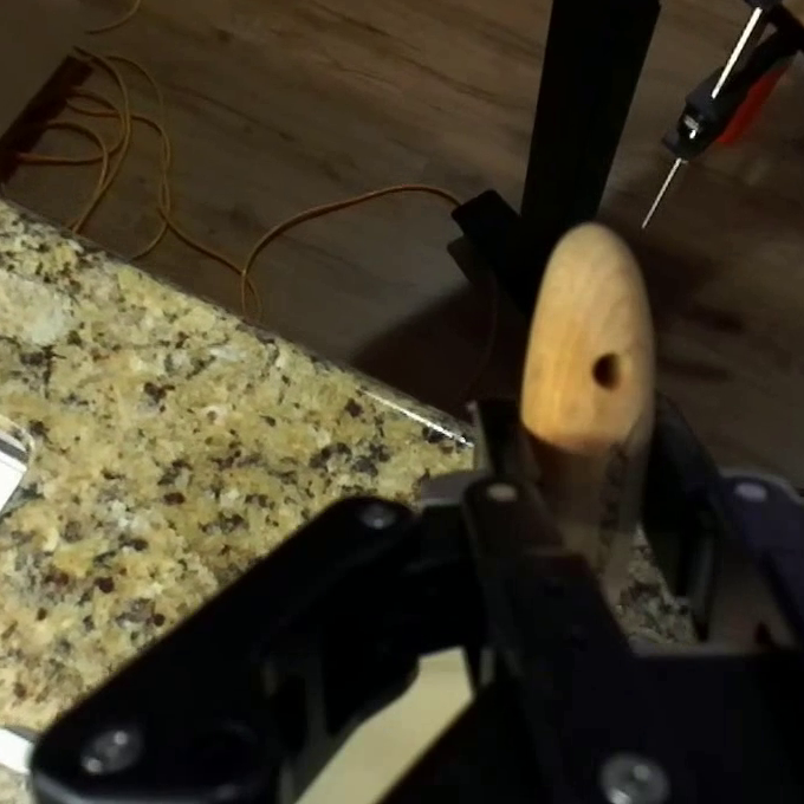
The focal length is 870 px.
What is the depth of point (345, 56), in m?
1.48
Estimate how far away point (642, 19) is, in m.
0.71
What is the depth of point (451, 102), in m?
1.45
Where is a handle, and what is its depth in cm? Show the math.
Location: (587, 388)
Edge pixels: (522, 397), (652, 413)
Apparent size = √((652 - 522)² + (413 - 397)²) = 131 px
True size ≈ 2.3 cm
Distance = focal length × true size / apparent size = 870 × 2.3 / 131 = 15.3 cm
